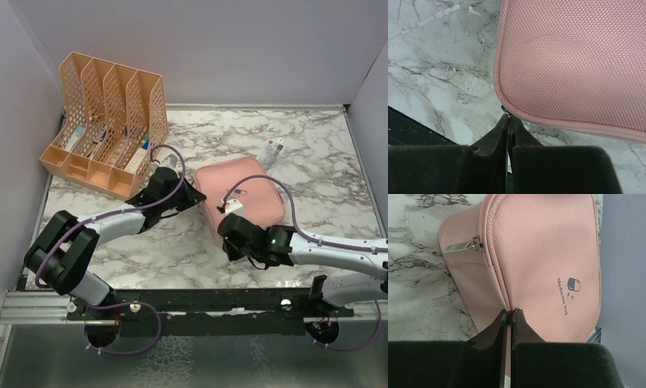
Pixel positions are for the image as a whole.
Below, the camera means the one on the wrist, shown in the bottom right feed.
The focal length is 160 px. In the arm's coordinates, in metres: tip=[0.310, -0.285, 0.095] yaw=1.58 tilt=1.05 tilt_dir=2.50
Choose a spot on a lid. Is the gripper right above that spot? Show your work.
Lid: at (549, 254)
Spot straight below the gripper: (472, 304)
Gap right in the image ≈ 0.042 m
Gap up in the image ≈ 0.056 m
Image right, in the arm's axes = (cos(yaw), sin(yaw)) = (cos(1.58), sin(1.58)) = (-0.009, 1.000)
Image up, in the arm's axes = (-sin(yaw), cos(yaw)) = (-1.000, -0.009)
Move = gap right * image right + gap up * image up = 0.042 * (-0.009, 1.000) + 0.056 * (-1.000, -0.009) = (-0.056, 0.041) m
New position = tip + move = (0.310, -0.285) + (-0.056, 0.041) = (0.254, -0.244) m
Length of the move = sqrt((-0.056)^2 + 0.041^2) = 0.069 m
Lined up (within 0.02 m)? 0.069 >= 0.02, so no
